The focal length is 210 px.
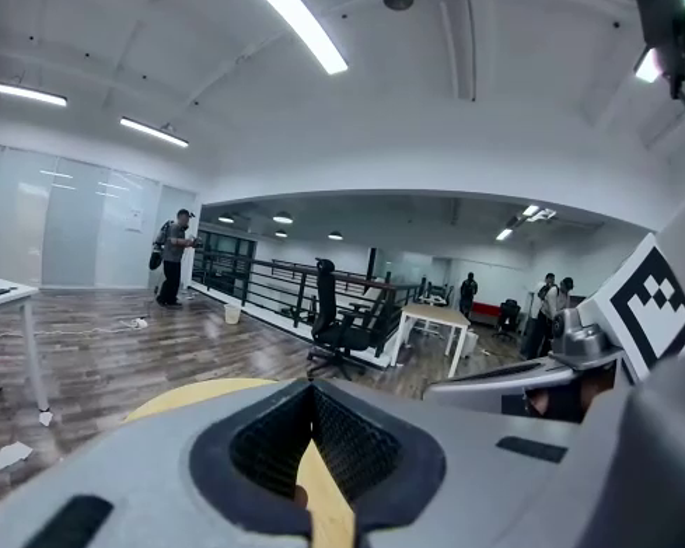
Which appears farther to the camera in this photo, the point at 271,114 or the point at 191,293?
the point at 191,293

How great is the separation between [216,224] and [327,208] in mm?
2958

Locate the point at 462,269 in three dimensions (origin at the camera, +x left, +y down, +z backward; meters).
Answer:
(-2.955, -0.103, -4.955)

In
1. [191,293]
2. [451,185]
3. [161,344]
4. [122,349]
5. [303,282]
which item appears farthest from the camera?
[191,293]

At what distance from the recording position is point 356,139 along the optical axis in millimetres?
2654

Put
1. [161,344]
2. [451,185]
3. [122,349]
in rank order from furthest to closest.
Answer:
[451,185]
[161,344]
[122,349]

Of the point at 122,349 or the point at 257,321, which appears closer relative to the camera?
the point at 122,349

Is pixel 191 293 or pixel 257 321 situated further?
pixel 191 293

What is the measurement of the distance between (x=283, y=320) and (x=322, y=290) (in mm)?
1548

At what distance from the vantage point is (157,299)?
2.78m

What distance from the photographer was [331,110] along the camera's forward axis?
2.71 meters

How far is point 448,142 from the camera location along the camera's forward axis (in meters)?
2.20

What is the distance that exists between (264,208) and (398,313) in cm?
401.1

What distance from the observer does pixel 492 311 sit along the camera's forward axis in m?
5.01

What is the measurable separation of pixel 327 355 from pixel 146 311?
271.6 cm

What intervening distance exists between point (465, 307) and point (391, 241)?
98.29 inches

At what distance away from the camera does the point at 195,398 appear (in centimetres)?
40.8

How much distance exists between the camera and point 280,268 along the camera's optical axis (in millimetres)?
3426

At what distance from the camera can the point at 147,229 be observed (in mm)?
3212

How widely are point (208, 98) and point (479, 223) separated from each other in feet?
19.31

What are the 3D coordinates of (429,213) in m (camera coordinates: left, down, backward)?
(-1.910, -1.300, -4.461)

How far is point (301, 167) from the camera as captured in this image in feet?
10.07

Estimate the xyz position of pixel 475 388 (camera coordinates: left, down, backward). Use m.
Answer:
(-0.086, 0.071, -0.116)
